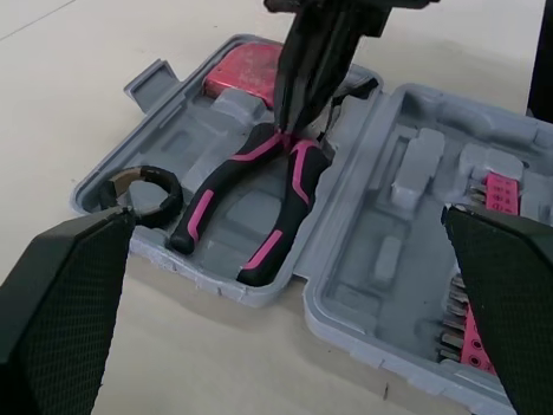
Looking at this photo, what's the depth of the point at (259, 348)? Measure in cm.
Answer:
21.2
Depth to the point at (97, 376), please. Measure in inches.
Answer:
3.2
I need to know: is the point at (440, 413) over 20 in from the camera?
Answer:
no
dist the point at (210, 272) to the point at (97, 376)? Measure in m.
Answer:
0.132
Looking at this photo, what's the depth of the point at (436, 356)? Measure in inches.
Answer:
8.2
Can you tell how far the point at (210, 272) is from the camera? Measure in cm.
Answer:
21.4
